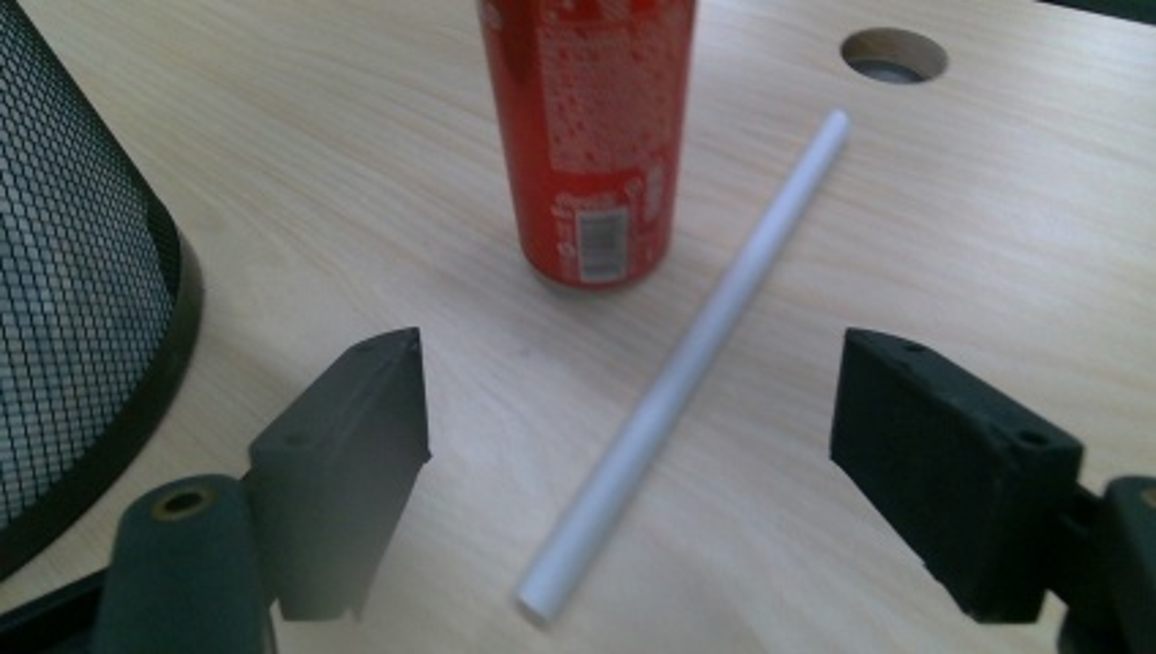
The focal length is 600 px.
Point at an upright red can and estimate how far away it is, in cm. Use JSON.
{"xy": [592, 129], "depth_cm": 16.4}
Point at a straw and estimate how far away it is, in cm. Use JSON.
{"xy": [688, 358], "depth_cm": 19.4}
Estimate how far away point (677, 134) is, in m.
0.18
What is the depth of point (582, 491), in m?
0.17
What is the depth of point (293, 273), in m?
0.23
